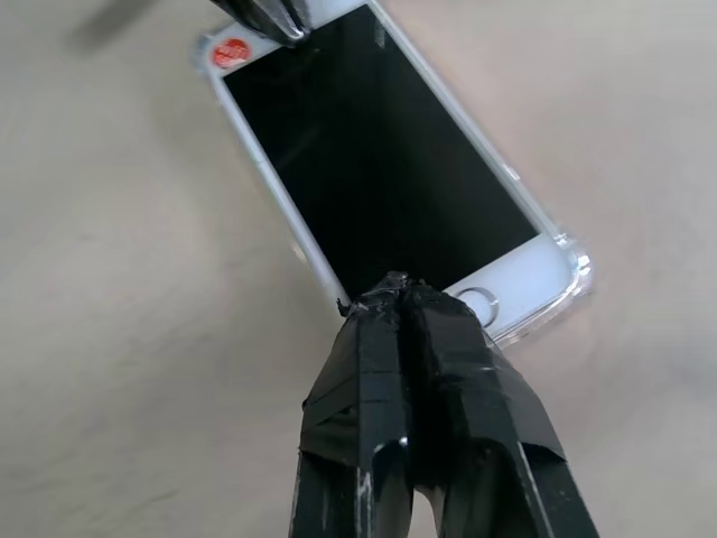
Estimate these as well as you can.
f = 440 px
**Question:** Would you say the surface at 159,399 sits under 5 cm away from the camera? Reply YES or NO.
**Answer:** NO

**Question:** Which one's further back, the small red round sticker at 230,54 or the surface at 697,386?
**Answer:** The small red round sticker at 230,54, by depth.

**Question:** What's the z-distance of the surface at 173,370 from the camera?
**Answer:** About 11.4 cm.

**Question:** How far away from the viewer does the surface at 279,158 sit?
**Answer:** The surface at 279,158 sits about 11.7 cm away.

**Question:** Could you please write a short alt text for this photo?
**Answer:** A black gripper is positioned over a phone in a clear case lying on a pale surface.

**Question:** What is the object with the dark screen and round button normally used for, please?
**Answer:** Making calls, messaging and using apps

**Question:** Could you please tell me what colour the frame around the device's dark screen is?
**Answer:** White

